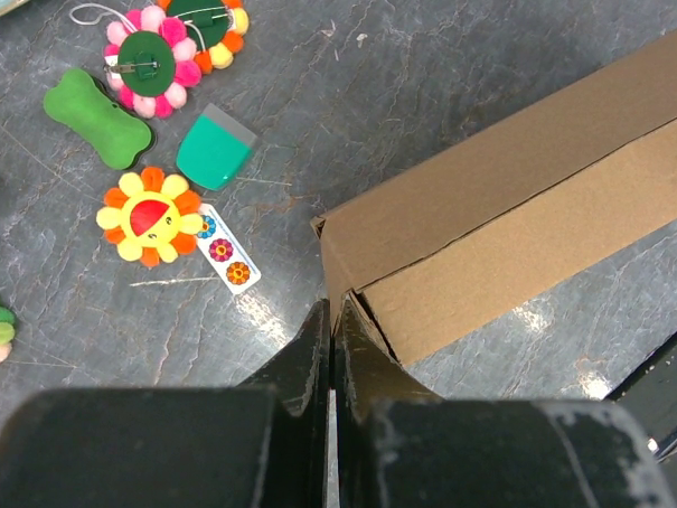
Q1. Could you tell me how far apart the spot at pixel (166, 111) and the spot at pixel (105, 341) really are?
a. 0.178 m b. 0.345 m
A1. a

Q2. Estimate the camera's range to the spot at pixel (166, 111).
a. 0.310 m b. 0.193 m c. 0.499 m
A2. a

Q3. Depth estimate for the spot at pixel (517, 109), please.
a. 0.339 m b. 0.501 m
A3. a

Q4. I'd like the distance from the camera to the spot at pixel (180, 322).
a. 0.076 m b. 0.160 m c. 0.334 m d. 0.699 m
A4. c

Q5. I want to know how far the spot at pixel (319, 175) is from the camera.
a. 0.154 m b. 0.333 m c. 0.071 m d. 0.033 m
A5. b

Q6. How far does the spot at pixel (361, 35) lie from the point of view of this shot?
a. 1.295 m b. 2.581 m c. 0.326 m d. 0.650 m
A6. c

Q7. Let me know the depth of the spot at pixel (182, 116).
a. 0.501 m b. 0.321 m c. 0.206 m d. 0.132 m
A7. b

